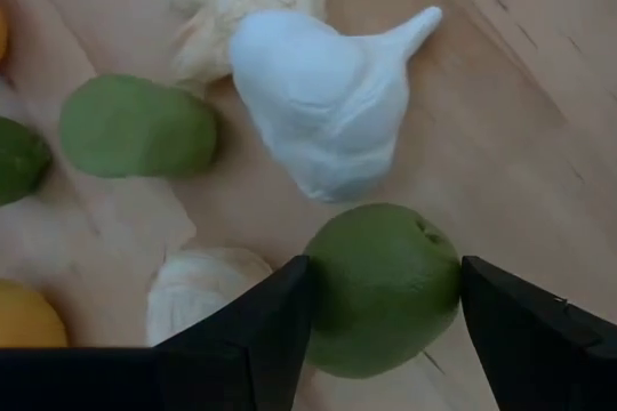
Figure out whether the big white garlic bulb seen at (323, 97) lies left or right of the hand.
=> Left.
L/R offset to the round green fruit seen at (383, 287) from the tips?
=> 0.003 m to the left.
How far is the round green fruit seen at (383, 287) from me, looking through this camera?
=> 0.093 m.
